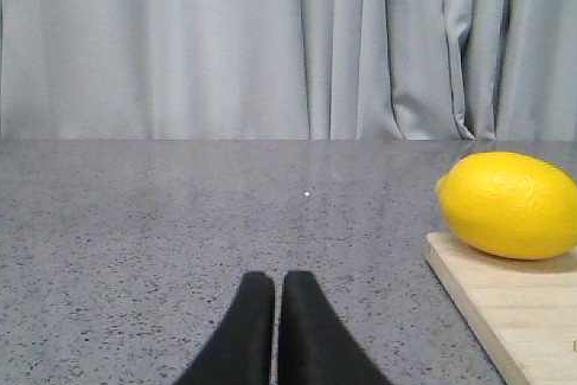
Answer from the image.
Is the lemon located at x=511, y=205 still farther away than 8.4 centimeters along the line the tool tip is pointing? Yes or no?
yes

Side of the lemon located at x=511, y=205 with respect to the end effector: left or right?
From what I can see, right.

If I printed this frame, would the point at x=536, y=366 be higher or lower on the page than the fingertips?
The point at x=536, y=366 is lower in the frame.

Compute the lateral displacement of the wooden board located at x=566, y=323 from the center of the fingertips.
Roughly 14.7 centimeters right for the wooden board located at x=566, y=323.

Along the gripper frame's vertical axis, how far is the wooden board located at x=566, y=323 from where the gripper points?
The TCP, moving up or down in the tool frame to center on the wooden board located at x=566, y=323, needs to go 11.5 centimeters down.

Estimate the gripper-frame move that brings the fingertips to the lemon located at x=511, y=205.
Measured from the fingertips in the gripper's own frame, the lemon located at x=511, y=205 lies 13.7 centimeters right, 7.8 centimeters down and 20.6 centimeters forward.

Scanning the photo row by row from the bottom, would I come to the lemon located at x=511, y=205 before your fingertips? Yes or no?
No.

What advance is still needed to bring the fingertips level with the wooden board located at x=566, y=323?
Roughly 14.7 centimeters.

